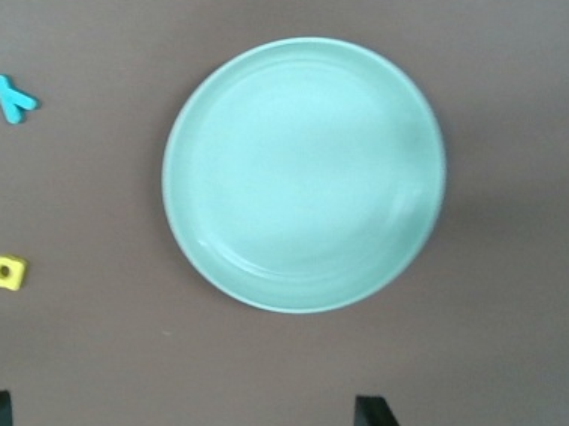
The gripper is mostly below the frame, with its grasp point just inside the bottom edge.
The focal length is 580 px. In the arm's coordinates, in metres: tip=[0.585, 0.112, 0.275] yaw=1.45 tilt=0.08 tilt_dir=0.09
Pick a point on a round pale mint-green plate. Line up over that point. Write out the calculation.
Round pale mint-green plate: pixel (304, 164)
Spot straight below the gripper: (202, 207)
Offset right in the image ≈ 0.076 m
Offset up in the image ≈ 0.029 m
Image right, in the arm's axes = (cos(yaw), sin(yaw)) = (cos(1.45), sin(1.45)) = (0.121, 0.993)
Image up, in the arm's axes = (-sin(yaw), cos(yaw)) = (-0.993, 0.121)
Move = offset right · image right + offset up · image up = 0.076 · (0.121, 0.993) + 0.029 · (-0.993, 0.121) = (-0.020, 0.079) m
Target = tip + move = (0.585, 0.112) + (-0.020, 0.079) = (0.565, 0.191) m
Distance to move = √((-0.020)² + 0.079²) = 0.081 m
Lined up already (within 0.02 m)? 0.081 ≥ 0.02, so no
